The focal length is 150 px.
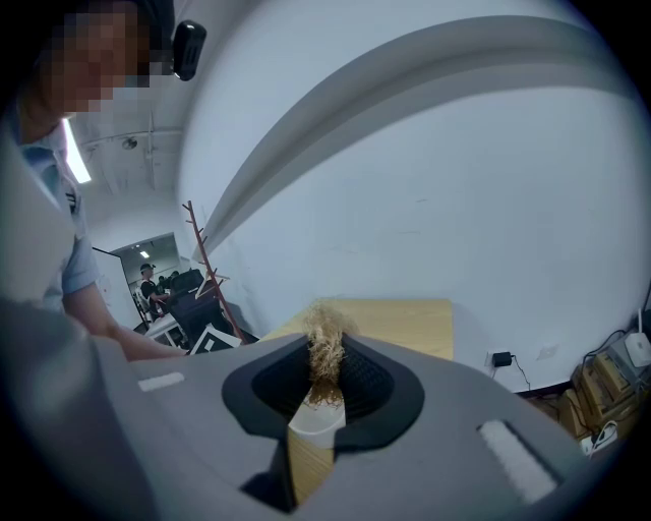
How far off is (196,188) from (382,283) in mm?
1700

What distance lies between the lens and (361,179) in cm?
48.5

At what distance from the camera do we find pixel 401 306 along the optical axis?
485 mm

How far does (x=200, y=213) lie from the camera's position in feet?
3.840

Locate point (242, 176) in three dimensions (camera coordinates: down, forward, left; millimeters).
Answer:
(-414, 680, 436)

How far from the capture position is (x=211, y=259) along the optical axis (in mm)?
1891

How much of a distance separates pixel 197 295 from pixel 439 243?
148.0 centimetres

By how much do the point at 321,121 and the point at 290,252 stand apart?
24.59 inches

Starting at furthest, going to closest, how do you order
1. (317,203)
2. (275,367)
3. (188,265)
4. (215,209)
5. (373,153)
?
(188,265), (215,209), (317,203), (373,153), (275,367)

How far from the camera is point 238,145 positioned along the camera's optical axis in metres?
0.573

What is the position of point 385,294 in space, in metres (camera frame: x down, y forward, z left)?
(0.148, 0.573, -0.227)

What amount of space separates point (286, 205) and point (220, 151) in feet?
1.870

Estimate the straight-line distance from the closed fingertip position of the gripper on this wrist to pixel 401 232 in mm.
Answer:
460

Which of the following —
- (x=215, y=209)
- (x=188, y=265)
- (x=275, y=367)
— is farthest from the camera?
(x=188, y=265)

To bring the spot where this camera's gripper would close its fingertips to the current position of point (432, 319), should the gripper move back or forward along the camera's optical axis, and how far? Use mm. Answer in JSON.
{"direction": "forward", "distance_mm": 259}

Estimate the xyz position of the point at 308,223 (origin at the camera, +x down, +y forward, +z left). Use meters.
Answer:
(-0.150, 0.674, 0.083)

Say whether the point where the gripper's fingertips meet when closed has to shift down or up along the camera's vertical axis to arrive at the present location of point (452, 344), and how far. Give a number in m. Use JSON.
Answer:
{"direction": "down", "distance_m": 0.143}

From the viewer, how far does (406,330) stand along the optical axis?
36.7 centimetres

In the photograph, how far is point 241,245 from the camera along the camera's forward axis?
44.62 inches

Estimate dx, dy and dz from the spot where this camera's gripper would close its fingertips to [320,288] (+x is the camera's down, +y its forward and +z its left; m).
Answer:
(0.106, 0.657, 0.025)

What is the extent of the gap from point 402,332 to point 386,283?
0.217m

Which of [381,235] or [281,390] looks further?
[381,235]

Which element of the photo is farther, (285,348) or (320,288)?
(320,288)

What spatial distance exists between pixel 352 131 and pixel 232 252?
135.4 centimetres

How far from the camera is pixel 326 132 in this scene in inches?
19.23

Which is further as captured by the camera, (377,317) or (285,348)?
(377,317)

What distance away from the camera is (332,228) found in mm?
615
